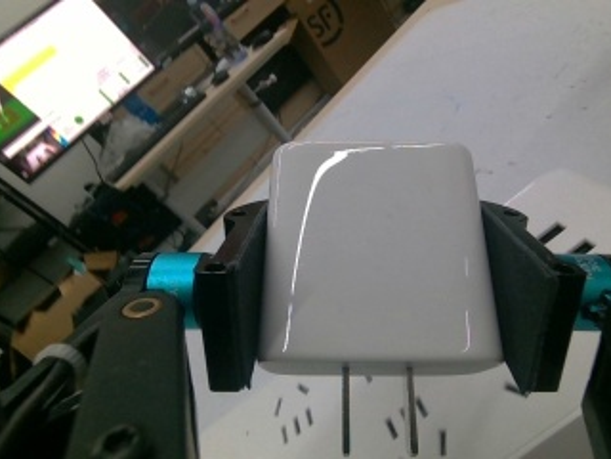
Query: Seen from the camera, which is farther off, the point at (266, 98) or the charger block at (379, 259)?
Result: point at (266, 98)
Query: Seen from the camera, which is farther off, the point at (102, 159) or the point at (335, 241)?
Result: point at (102, 159)
Query: Seen from the camera, which is farther off, the point at (541, 23) or the point at (319, 108)?
Result: point at (319, 108)
Query: Seen from the camera, which is farther off, the point at (352, 23) or the point at (539, 92)?
Result: point at (352, 23)
